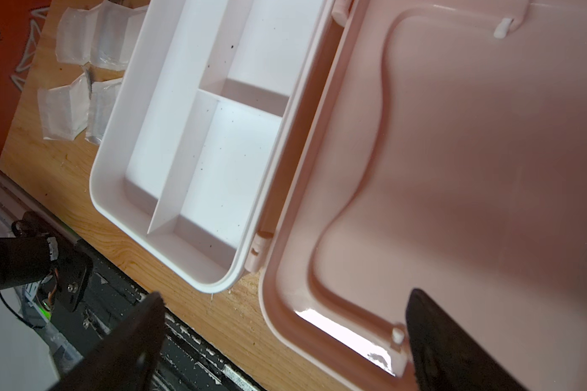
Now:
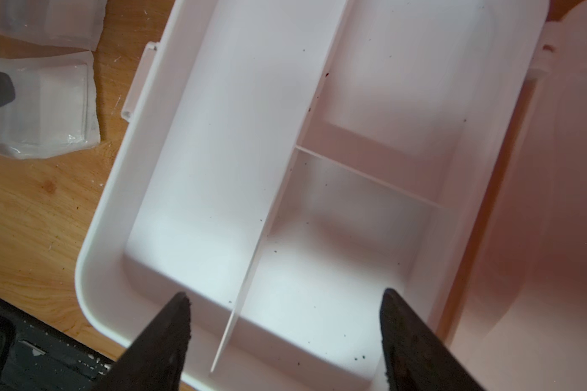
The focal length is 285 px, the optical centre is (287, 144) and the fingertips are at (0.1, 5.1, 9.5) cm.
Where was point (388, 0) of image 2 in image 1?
out of view
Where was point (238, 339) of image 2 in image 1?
[179, 230]
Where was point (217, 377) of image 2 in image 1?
[155, 240]
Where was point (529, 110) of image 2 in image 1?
[339, 43]
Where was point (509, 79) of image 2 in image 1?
[320, 23]
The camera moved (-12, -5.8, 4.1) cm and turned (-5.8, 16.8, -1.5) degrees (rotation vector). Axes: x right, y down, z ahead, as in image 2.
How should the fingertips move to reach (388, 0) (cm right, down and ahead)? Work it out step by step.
Match in image 1: out of view, so can't triangulate
Depth ~ 14.8 cm
Right of the camera ~ 5.3 cm
Down from the camera ~ -7.0 cm
Offset = (right, down, depth) - fingertips = (5.3, -7.0, 14.8) - (0.1, 5.1, 9.5) = (5.2, -12.1, 5.3) cm
Between the fingers? no
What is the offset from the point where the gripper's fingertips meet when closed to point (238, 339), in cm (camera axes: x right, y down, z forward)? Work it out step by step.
Match in image 1: (179, 230)
Lens distortion: small
With the camera's turn undone = (179, 230) rotated by (5.8, -16.8, 1.5) degrees = (70, 207)
Disparity in x = 70 - 238 = -168 px
Pixels from centre = 70 - 287 = -217 px
Depth = (focal length * move right - pixels from centre * move ahead) / disparity = (285 * (-12) - (-217) * 4.1) / (-168) = (-3420 - (-889.7)) / (-168) = -2530.3 / (-168) = 15.1 cm
Right of the camera ~ -2.6 cm
Down from the camera ~ 9.6 cm
Offset = (right, down, depth) - fingertips = (-2.6, 9.6, 15.1) - (0.1, 5.1, 9.5) = (-2.7, 4.5, 5.6) cm
Between the fingers? no
